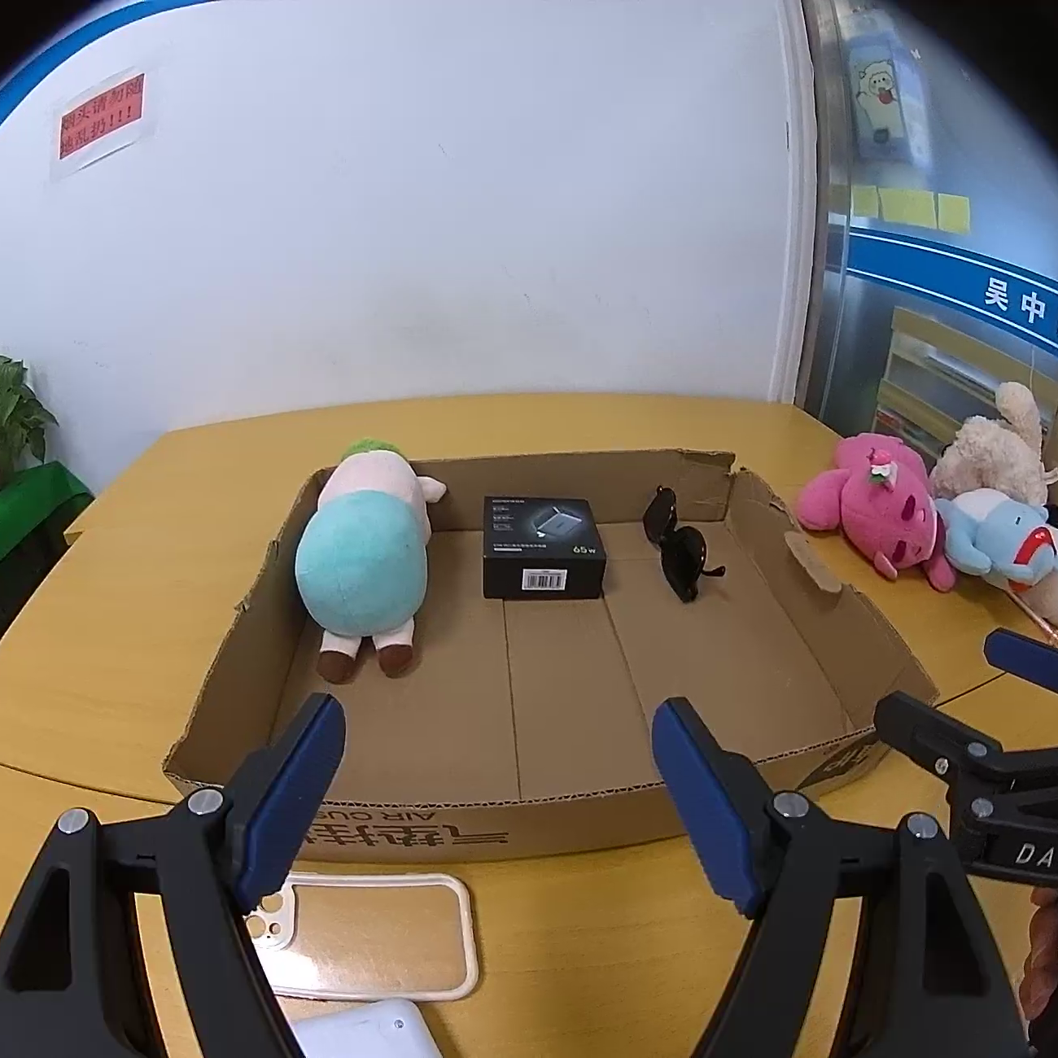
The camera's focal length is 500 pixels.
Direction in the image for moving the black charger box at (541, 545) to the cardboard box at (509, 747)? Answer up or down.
Down

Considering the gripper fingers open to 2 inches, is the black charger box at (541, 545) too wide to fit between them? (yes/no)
Yes

